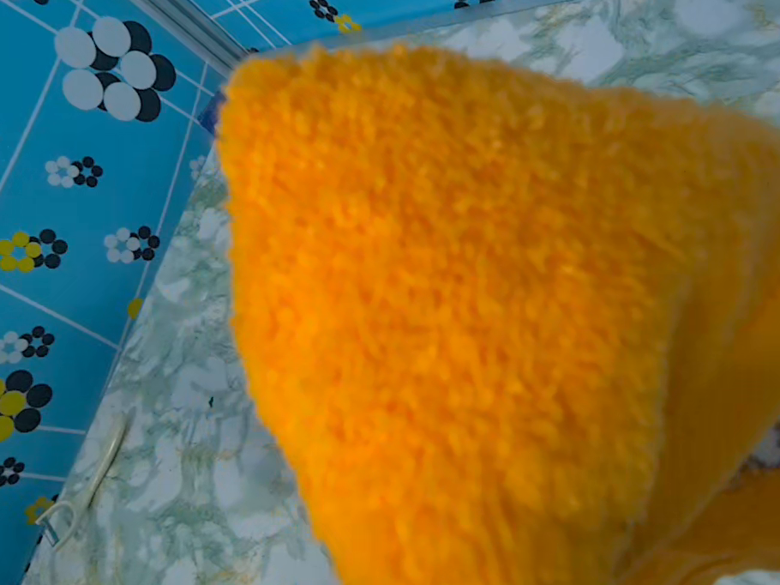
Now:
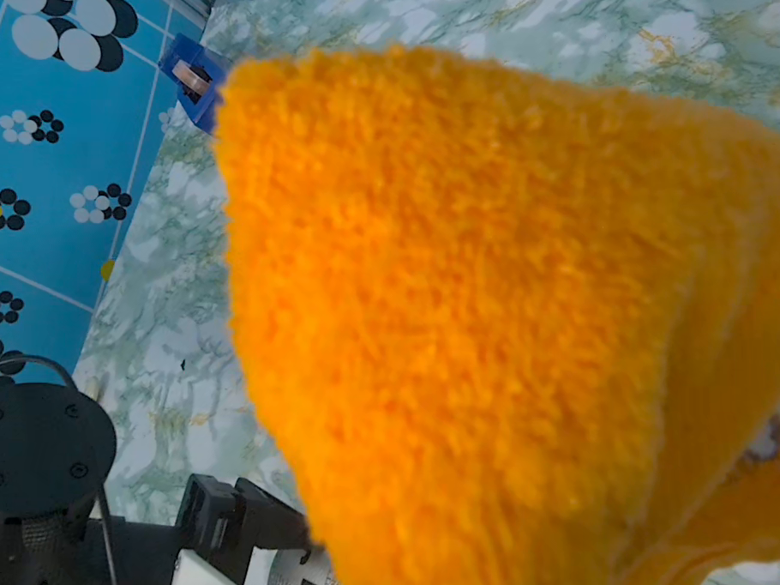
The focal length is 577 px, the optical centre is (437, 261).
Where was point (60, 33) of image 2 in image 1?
[105, 86]
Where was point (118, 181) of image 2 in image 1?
[149, 224]
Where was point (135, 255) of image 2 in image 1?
[164, 295]
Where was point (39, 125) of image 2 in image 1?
[81, 170]
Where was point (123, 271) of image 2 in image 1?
[152, 310]
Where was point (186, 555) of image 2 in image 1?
moved
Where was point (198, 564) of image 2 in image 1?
moved
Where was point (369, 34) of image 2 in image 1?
hidden
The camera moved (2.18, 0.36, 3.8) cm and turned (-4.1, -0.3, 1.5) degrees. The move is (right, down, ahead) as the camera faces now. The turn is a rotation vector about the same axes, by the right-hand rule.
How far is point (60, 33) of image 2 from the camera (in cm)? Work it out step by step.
Match in image 1: (105, 86)
Lens distortion: small, but non-square pixels can throw off triangulation
Depth by eye ≈ 69.3 cm
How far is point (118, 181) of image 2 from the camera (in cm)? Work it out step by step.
Match in image 1: (149, 224)
Lens distortion: small
Without the rotation = (149, 224) rotated by (4.1, 0.3, -1.5) degrees = (149, 190)
Shift in x = 149 − 118 = 31 px
Pixels from centre = 149 − 437 = -288 px
Depth = (focal length × move right − pixels from centre × move ahead) / shift = (577 × 2.18 − (-288) × 3.8) / 31 = (1257.86 − (-1094.4)) / 31 = 2352.26 / 31 = 75.9 cm
